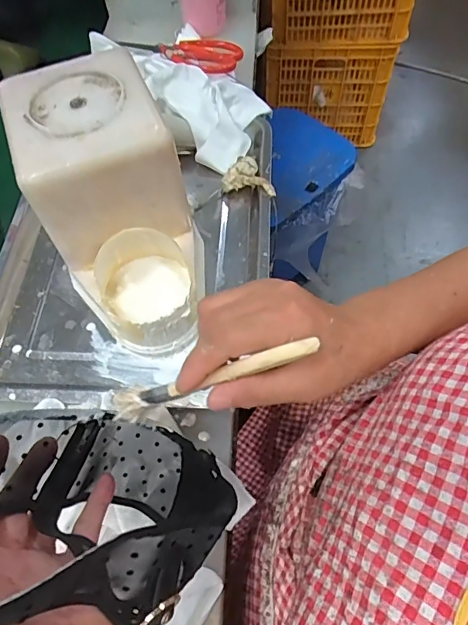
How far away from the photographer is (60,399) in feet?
1.35

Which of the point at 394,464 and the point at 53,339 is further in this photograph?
the point at 53,339

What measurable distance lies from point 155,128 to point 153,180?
4.3cm

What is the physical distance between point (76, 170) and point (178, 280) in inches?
5.30

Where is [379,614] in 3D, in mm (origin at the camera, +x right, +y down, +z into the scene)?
(65, 135, 206)

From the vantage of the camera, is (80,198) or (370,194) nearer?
(80,198)

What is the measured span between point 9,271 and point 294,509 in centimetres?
38.5

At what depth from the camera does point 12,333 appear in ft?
1.56

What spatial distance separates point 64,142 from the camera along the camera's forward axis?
14.48 inches

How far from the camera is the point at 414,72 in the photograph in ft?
6.55

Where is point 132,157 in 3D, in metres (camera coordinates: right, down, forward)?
(-0.081, -0.125, 0.368)

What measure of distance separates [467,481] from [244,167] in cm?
42.0

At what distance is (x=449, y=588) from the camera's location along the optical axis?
0.20m

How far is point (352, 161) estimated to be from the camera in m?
1.06

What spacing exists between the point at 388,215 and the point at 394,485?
59.12 inches

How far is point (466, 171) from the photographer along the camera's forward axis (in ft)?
5.40

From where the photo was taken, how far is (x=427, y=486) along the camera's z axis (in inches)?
9.07

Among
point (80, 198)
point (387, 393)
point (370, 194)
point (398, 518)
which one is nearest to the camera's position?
point (398, 518)

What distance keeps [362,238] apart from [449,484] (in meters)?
1.40

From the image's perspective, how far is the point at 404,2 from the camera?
1.33 meters

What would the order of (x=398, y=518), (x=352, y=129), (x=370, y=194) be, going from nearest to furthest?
(x=398, y=518) → (x=370, y=194) → (x=352, y=129)

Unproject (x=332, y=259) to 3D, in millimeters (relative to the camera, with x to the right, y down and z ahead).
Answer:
(327, -176, 1518)

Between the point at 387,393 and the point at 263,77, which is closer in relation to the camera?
the point at 387,393
